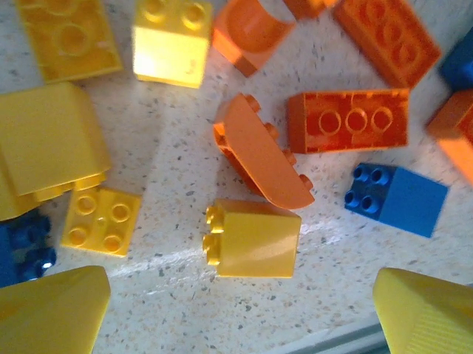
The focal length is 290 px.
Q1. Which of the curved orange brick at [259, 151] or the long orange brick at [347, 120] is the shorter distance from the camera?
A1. The curved orange brick

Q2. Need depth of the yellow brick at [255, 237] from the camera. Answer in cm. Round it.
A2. About 14 cm

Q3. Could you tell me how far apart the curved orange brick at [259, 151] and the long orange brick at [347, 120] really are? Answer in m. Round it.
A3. About 0.06 m

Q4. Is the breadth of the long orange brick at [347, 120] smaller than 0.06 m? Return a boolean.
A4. True

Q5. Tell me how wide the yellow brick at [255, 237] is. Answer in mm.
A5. About 49 mm

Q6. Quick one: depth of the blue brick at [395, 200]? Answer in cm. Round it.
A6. About 15 cm

